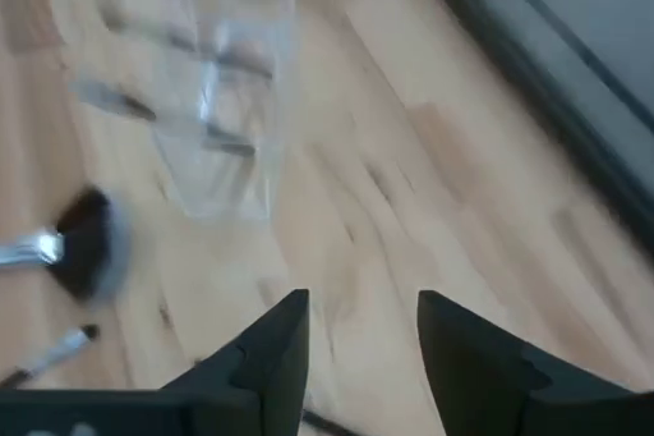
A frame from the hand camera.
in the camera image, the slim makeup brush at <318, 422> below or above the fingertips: below
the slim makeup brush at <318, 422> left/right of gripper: left
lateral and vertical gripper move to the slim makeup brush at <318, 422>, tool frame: 1 cm left; 11 cm down
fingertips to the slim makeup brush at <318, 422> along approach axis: 7 cm
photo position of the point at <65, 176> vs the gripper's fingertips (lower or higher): higher
